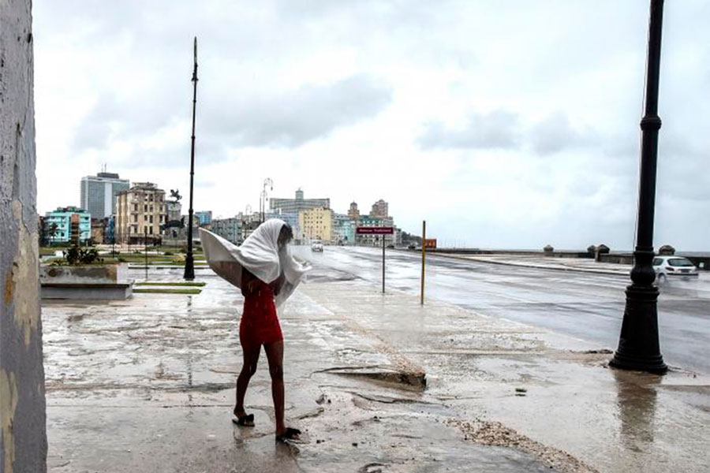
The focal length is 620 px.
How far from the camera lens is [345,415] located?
5820 mm

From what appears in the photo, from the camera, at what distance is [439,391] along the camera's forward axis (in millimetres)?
7301

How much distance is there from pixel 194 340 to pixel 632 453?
6.80 m

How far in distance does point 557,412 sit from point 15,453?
5482 mm

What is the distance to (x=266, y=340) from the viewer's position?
4.96m

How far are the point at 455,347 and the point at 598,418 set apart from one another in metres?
4.24

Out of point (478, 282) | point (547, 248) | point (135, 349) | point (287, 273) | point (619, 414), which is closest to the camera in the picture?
point (287, 273)

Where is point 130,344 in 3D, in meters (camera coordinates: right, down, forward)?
(-3.39, 1.63, 9.34)

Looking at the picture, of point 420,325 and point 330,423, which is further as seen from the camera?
point 420,325

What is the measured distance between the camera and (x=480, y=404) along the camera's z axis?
672cm

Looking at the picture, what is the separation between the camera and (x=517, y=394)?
23.7 ft

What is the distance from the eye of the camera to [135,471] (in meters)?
4.20

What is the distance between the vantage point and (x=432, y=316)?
570 inches

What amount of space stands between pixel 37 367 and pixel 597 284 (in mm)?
28376

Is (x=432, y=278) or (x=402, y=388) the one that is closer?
(x=402, y=388)

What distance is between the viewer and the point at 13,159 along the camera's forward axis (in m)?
2.30

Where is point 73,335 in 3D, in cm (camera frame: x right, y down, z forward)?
(-455, 160, 998)

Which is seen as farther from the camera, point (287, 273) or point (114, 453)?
point (287, 273)

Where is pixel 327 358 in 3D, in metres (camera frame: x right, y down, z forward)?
(-0.38, 1.71, 8.65)

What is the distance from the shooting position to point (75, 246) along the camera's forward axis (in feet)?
53.1

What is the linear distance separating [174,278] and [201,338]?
1571cm

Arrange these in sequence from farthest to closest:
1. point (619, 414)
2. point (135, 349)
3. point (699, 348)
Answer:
point (699, 348)
point (135, 349)
point (619, 414)

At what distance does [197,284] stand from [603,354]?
15.0m
